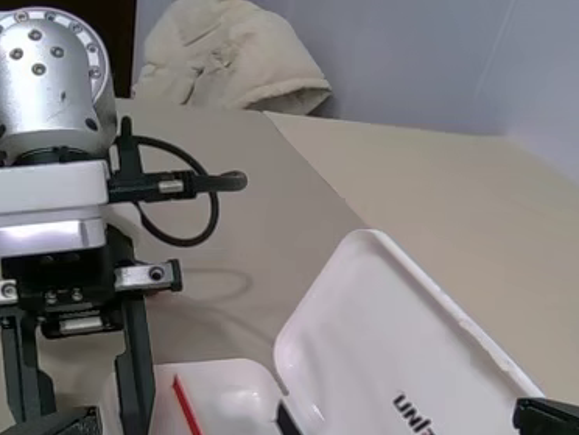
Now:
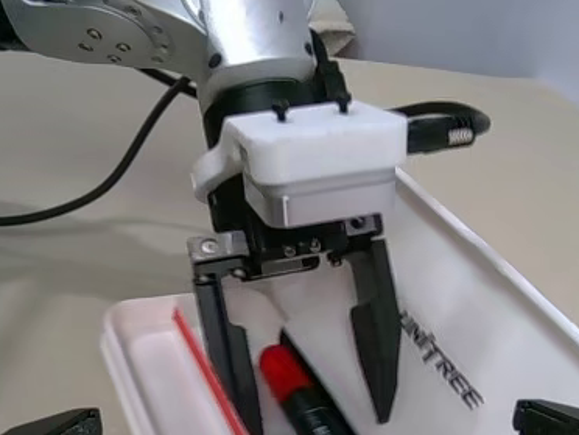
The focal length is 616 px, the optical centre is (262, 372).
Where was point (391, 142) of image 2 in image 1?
moved
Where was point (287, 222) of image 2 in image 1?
moved
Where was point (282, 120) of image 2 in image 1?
moved
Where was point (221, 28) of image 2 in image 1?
moved
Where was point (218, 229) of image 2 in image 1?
moved
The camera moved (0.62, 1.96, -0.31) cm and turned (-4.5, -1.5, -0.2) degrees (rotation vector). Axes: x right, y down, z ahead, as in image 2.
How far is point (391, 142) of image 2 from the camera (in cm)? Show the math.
Same point in image 1: it moved, so can't triangulate
Estimated depth ~ 16.9 cm
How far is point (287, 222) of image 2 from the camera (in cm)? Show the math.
Same point in image 1: it moved, so can't triangulate
Estimated depth ~ 17.8 cm
